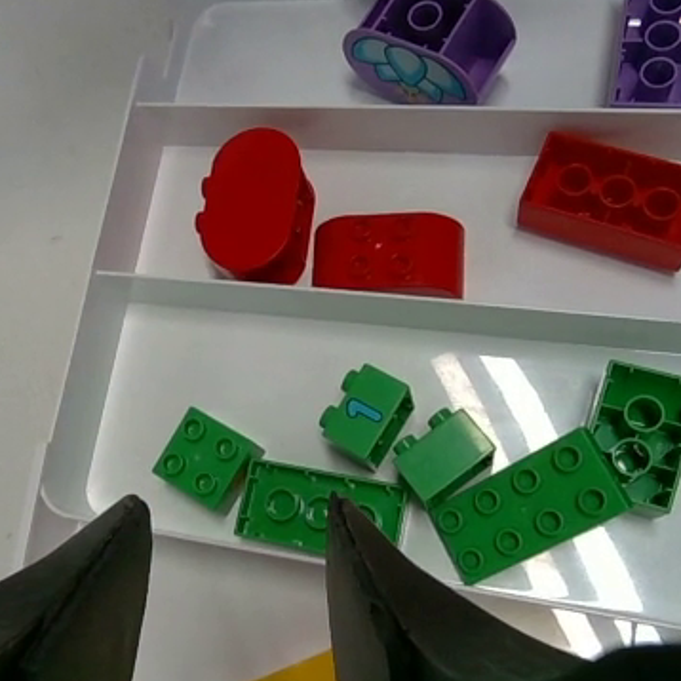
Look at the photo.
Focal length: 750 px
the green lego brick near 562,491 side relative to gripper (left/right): Right.
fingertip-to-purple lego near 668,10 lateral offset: 16cm right.
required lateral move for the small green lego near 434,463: Right.
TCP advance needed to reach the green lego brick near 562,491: 6cm.
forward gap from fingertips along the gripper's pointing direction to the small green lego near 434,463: 8cm.
